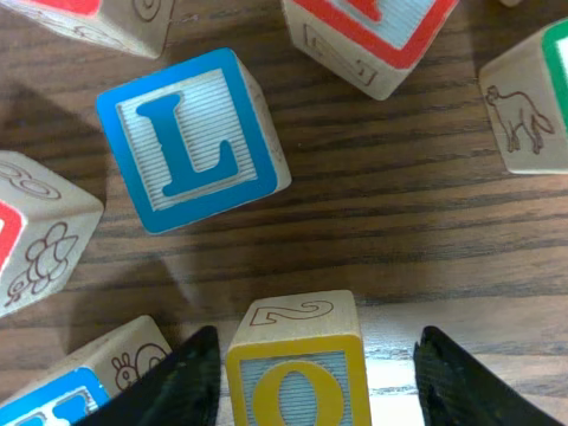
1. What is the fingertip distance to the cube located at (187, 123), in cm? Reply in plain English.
Right now, the cube located at (187, 123) is 6.0 centimetres from the gripper tips.
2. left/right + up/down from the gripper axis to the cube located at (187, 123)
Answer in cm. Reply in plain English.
To center the cube located at (187, 123) on the tool axis, the gripper moves 2.4 centimetres left and 5.5 centimetres up.
